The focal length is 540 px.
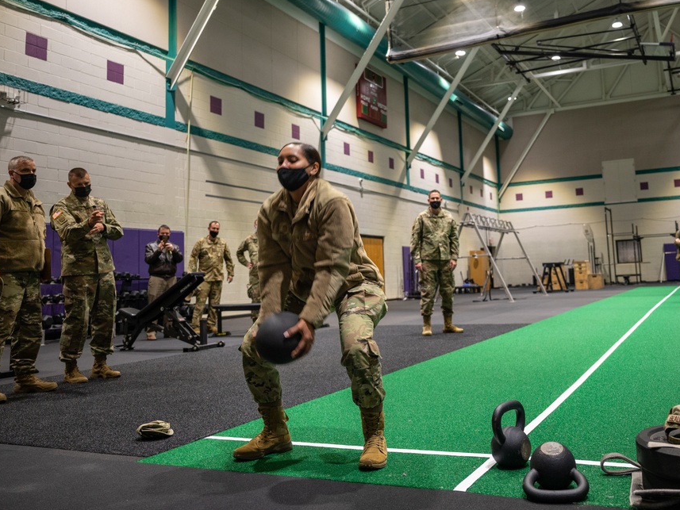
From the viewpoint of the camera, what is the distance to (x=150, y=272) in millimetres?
9241

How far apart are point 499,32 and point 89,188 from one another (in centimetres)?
738

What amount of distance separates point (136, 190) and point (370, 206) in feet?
28.8

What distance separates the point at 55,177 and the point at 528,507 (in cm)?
947

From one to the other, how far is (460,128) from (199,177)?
15.8 meters

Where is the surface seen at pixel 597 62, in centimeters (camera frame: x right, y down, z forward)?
(1129, -847, 2344)

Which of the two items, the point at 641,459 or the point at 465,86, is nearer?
the point at 641,459

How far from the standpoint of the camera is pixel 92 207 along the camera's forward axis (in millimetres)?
4995

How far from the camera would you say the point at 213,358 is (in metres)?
6.13

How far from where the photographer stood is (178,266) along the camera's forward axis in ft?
37.3

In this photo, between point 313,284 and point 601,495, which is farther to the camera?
point 313,284

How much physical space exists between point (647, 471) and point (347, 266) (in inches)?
53.0

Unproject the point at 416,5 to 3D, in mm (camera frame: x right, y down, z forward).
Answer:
(1431, -4677, 10080)

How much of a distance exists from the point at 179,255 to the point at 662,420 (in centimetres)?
769

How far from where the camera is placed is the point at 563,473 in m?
1.95

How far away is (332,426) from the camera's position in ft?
10.3

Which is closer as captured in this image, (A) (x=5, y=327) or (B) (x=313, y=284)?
(B) (x=313, y=284)

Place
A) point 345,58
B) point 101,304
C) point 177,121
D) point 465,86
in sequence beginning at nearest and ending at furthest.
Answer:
point 101,304 < point 177,121 < point 345,58 < point 465,86

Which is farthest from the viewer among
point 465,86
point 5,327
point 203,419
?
point 465,86

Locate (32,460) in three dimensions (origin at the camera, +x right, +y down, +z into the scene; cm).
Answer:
(-154, 103, 272)

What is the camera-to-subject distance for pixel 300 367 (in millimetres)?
5210

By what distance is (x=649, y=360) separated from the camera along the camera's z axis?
4.61 m

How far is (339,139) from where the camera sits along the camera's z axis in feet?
53.4
